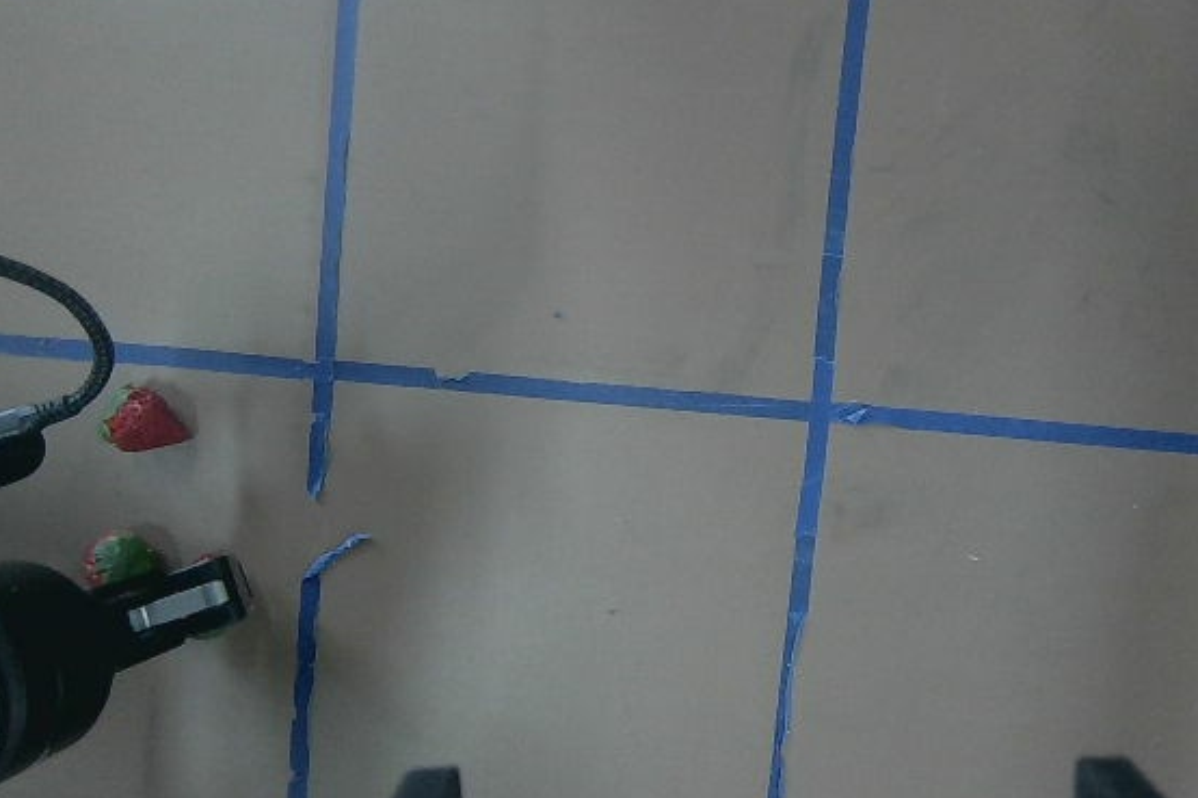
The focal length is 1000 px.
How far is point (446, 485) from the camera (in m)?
0.495
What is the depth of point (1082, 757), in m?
0.506
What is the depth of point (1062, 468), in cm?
49.4
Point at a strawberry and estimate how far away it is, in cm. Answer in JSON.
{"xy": [143, 422], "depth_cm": 46.7}
